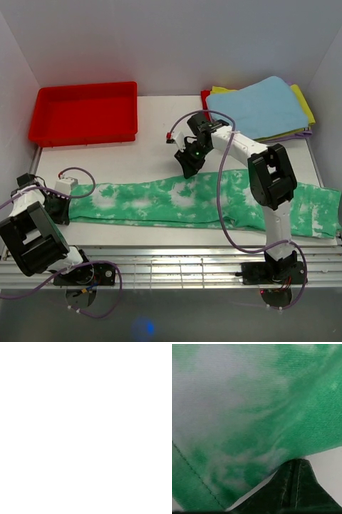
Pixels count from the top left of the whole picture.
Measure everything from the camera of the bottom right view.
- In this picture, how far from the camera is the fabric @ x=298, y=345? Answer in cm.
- It's about 10.0 cm away.
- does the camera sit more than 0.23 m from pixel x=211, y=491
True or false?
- false
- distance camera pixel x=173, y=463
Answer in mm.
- About 124 mm.
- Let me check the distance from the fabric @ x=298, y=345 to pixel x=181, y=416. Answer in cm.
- About 5.3 cm.
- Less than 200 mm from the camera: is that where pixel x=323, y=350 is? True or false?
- true
